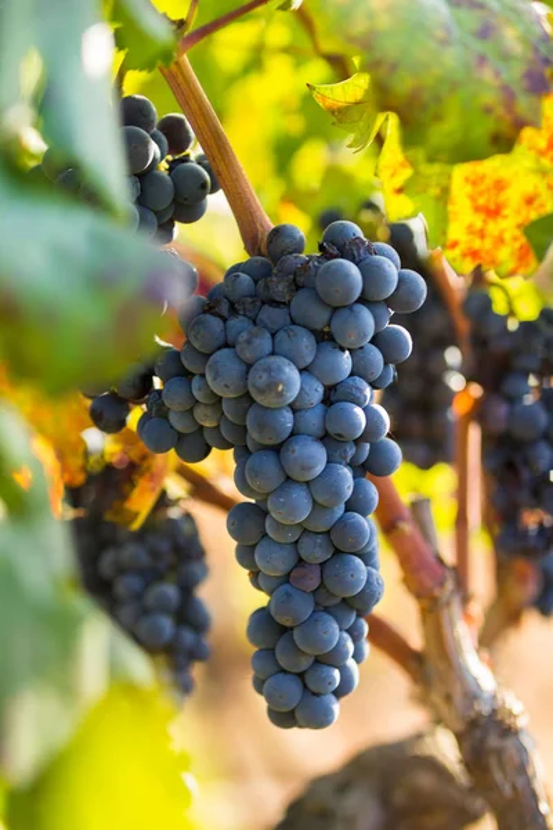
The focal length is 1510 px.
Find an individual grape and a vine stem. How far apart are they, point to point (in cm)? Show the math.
Individual grape: pixel (274, 382), depth ≈ 43.0 cm
Vine stem: pixel (219, 154), depth ≈ 47.3 cm
Offset in the image plane ≈ 7.4 cm
Depth offset = 47.3 - 43.0 = 4.3 cm
Total distance = sqrt(offset in the image plane^2 + depth offset^2) = sqrt(7.4^2 + 4.3^2) = 8.6 cm
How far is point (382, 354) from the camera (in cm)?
46.1
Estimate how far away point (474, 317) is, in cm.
65.7
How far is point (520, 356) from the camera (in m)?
0.66
